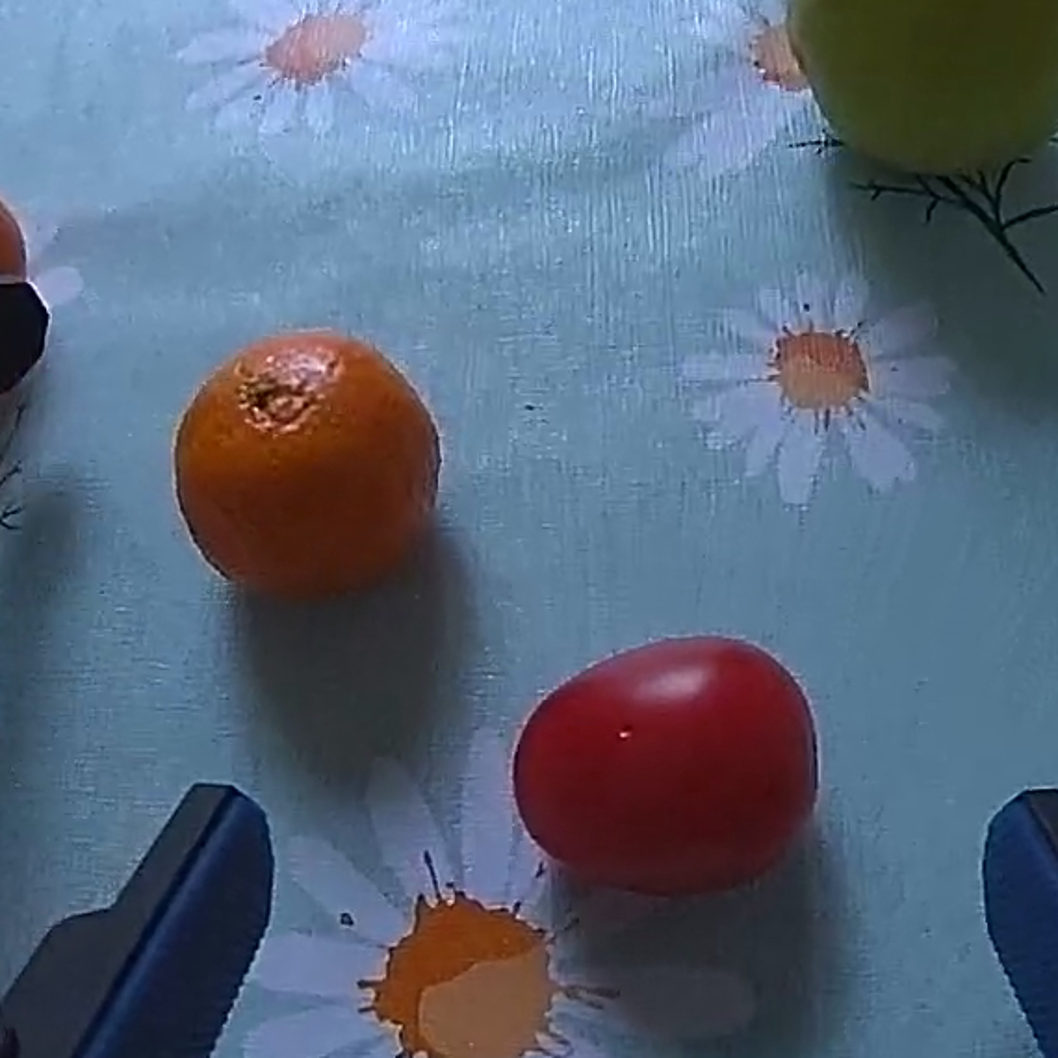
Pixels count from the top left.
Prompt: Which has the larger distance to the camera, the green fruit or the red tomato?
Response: green fruit

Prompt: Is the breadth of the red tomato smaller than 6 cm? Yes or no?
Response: Yes

